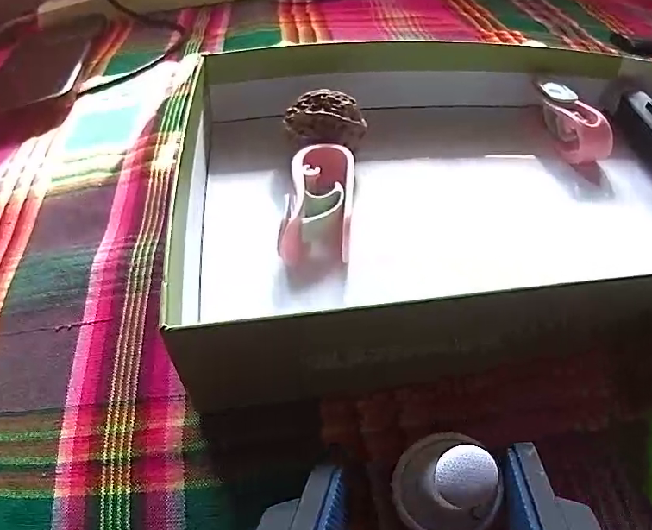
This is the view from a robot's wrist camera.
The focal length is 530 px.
[request] If I'm looking through this camera, how far away is the surface at (134, 162)? I need it in meters.
[reply] about 0.222 meters
[request] Estimate the camera's range to the surface at (157, 337). I need it in meters.
[reply] about 0.157 meters
[request] what is distance of the surface at (523, 72) to the camera
I need it in meters.
[reply] about 0.232 meters
[request] The surface at (32, 71) and the surface at (110, 193): which one is nearer to the camera?
[reply] the surface at (110, 193)
[request] how far away is the surface at (388, 494) from the camera in this shot
I need it in meters.
[reply] about 0.121 meters
[request] Tell me the distance from the viewpoint to the surface at (14, 105). I need it in meters.
[reply] about 0.251 meters
